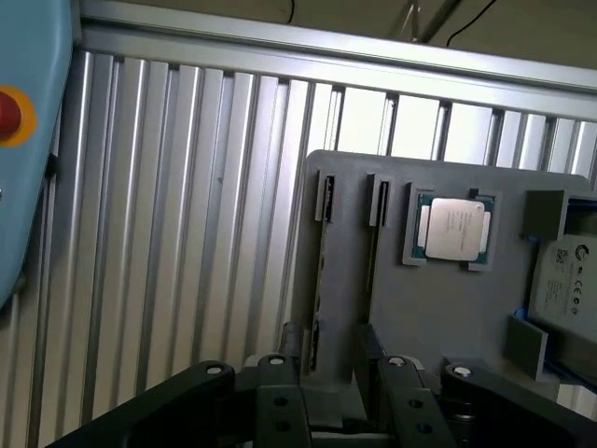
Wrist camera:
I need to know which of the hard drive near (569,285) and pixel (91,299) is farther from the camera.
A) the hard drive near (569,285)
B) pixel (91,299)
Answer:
B)
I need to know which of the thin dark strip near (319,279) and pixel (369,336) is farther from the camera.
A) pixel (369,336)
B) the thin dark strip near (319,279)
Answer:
B)
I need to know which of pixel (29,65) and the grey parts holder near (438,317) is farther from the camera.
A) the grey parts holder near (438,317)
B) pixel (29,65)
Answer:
A)
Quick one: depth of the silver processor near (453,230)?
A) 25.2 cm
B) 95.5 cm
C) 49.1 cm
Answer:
A)
